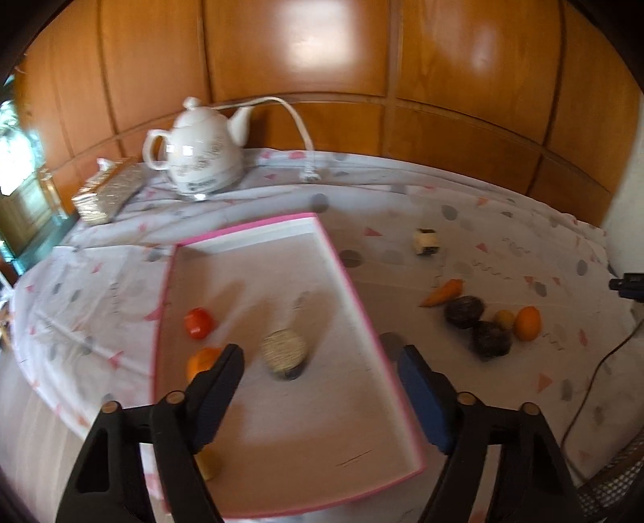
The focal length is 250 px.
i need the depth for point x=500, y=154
~0.385 m
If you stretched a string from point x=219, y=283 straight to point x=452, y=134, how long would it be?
~0.511 m
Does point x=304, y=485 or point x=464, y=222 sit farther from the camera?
point x=464, y=222
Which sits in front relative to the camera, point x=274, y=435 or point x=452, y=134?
point x=274, y=435
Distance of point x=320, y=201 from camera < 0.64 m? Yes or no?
yes
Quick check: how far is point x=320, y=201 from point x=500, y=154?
~0.430 m
